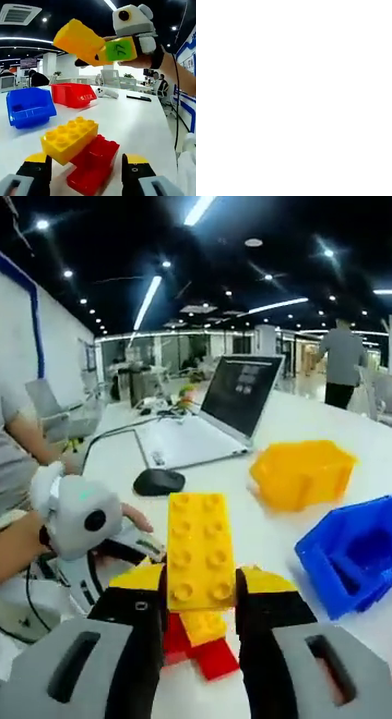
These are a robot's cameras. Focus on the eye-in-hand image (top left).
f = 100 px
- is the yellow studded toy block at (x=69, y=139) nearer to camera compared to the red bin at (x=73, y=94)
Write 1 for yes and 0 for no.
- 1
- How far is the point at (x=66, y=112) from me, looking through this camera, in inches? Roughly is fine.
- 12in.
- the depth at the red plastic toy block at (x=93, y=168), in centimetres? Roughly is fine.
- 9cm.
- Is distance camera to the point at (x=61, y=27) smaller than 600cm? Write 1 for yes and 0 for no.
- 1
